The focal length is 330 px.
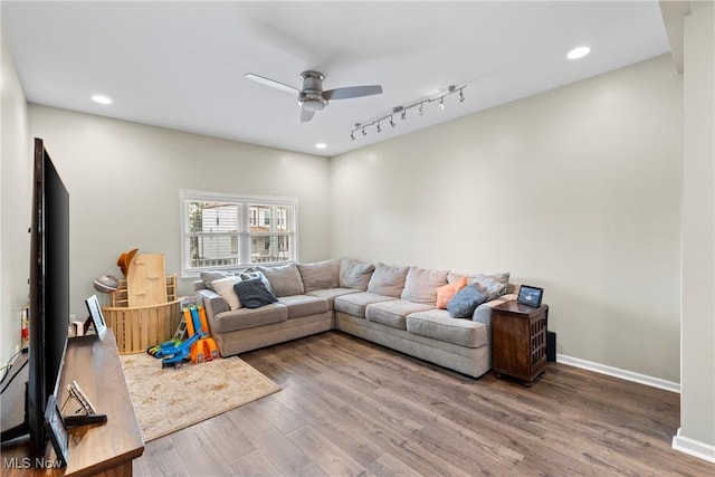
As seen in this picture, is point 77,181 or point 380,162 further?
point 380,162

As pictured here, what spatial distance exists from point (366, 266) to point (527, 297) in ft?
8.22

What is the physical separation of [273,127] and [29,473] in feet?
13.9

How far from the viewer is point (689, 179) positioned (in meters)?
2.04

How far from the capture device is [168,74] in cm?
304

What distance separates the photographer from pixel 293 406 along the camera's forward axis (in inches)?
106

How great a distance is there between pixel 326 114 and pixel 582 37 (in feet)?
8.60

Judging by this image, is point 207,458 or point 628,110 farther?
point 628,110

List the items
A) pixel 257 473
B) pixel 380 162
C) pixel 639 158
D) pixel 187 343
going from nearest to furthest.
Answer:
pixel 257 473 < pixel 639 158 < pixel 187 343 < pixel 380 162

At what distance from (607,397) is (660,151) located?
7.03ft

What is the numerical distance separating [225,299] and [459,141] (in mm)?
3536

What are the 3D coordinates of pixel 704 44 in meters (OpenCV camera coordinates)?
(2.07, -1.16, 1.99)

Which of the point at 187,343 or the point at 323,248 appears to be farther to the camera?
the point at 323,248

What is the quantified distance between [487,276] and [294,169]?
12.2ft

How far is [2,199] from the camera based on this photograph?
2.21 m

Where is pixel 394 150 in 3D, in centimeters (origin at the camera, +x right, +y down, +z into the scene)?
(58, -137, 518)

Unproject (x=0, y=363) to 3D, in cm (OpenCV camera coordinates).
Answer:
(-219, 77, 205)

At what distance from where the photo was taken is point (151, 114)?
4.00m

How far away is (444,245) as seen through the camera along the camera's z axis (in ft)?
14.9

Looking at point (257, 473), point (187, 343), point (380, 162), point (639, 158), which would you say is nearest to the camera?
point (257, 473)

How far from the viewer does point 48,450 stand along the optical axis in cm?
104

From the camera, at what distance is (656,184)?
9.52 feet

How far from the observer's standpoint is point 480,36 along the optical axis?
252cm
